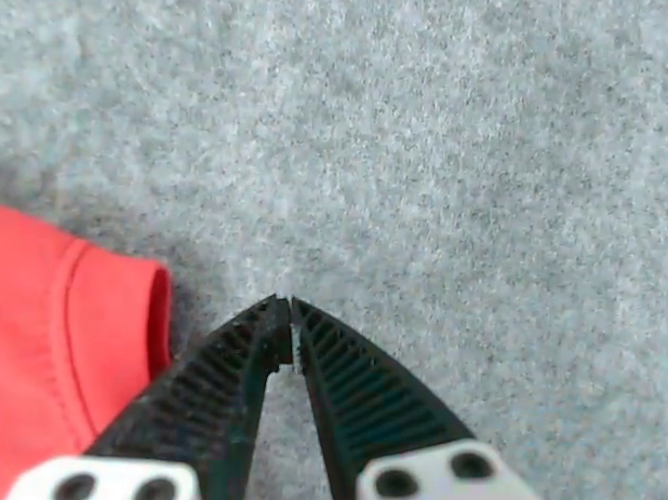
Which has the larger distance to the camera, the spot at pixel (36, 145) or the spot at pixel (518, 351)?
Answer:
The spot at pixel (518, 351)
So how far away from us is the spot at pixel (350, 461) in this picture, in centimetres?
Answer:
About 8.2 centimetres
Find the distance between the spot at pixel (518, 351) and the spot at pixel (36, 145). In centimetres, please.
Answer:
About 14.8 centimetres
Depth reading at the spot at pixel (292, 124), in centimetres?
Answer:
About 13.7 centimetres
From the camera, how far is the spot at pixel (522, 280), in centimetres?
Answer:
About 15.2 centimetres
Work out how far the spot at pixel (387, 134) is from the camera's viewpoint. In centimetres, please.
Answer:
About 14.2 centimetres
